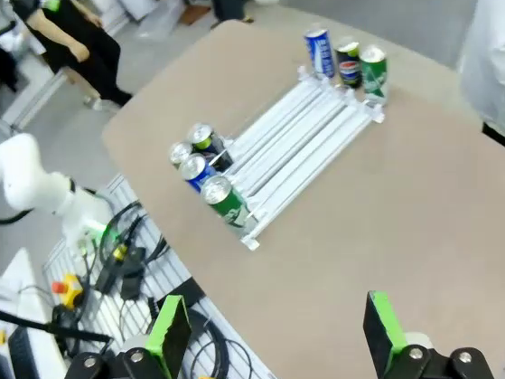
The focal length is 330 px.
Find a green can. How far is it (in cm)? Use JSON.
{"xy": [219, 194], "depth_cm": 50.6}
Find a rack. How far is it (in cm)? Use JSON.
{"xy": [285, 148], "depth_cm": 68.0}
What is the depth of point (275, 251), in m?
0.590
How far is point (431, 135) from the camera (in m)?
0.601
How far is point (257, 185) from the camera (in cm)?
65.5
